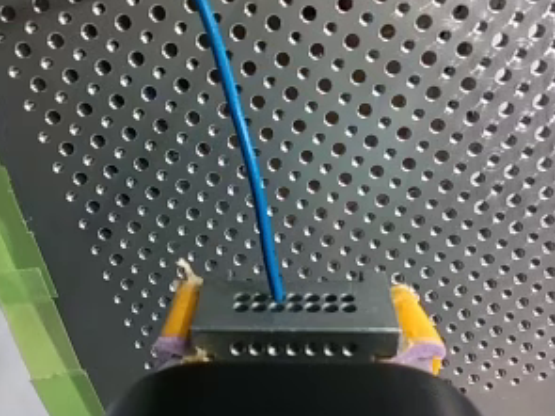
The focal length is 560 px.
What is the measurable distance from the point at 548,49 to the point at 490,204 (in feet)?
0.318

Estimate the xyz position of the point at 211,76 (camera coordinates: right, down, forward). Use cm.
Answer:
(-3.8, -7.7, 33.1)

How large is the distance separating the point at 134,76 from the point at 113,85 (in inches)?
0.54

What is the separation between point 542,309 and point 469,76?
178 millimetres

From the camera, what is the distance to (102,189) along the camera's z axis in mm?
363

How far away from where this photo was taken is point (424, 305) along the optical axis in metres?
0.393

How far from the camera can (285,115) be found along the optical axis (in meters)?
0.337

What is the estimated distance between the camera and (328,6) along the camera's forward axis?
31.1cm

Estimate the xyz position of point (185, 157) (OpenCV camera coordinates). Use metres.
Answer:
(-0.057, -0.031, 0.349)

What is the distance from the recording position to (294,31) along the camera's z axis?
0.317 m

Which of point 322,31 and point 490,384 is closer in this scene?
point 322,31

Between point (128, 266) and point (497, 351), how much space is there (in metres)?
0.272

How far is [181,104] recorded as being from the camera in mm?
336

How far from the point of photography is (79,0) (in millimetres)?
313

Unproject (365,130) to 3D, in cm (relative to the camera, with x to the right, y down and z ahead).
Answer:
(5.3, -4.6, 34.0)

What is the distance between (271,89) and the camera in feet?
1.085

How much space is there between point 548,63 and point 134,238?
0.273 metres

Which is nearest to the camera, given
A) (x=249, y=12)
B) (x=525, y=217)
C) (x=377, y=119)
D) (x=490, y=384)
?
(x=249, y=12)

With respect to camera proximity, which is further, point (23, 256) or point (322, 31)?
point (23, 256)

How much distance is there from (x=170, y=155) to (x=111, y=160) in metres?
0.035

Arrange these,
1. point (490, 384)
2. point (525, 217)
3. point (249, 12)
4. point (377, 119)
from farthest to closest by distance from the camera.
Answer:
1. point (490, 384)
2. point (525, 217)
3. point (377, 119)
4. point (249, 12)

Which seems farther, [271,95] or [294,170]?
[294,170]

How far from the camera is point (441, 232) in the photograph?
368 millimetres
